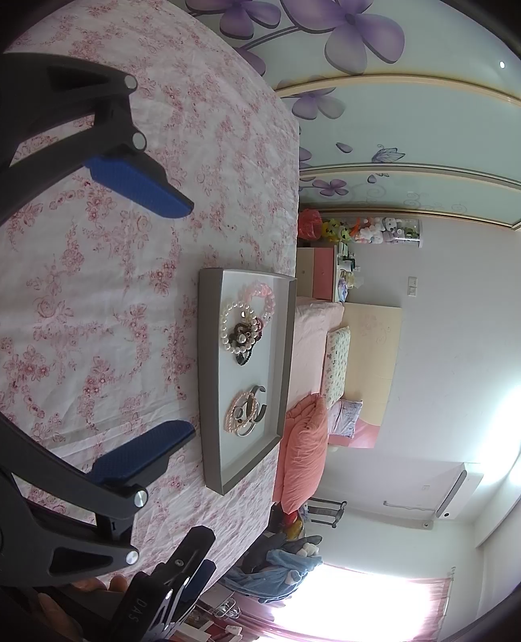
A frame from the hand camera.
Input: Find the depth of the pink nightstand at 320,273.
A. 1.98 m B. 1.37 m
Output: A. 1.98 m
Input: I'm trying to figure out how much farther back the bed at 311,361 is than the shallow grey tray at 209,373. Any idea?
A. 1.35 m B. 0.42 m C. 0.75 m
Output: A. 1.35 m
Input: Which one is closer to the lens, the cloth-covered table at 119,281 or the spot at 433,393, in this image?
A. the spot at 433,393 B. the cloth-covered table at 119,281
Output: B. the cloth-covered table at 119,281
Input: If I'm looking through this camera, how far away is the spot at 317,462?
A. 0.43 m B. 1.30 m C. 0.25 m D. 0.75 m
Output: B. 1.30 m
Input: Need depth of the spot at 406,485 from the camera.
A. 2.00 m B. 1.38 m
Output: A. 2.00 m
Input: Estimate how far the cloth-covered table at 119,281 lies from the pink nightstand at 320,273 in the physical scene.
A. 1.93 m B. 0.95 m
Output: A. 1.93 m
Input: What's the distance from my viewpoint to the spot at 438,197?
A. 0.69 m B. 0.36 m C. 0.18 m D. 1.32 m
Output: D. 1.32 m
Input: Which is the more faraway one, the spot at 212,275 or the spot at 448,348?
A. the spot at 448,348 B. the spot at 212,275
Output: A. the spot at 448,348
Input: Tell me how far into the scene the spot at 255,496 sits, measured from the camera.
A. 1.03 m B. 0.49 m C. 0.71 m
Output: B. 0.49 m
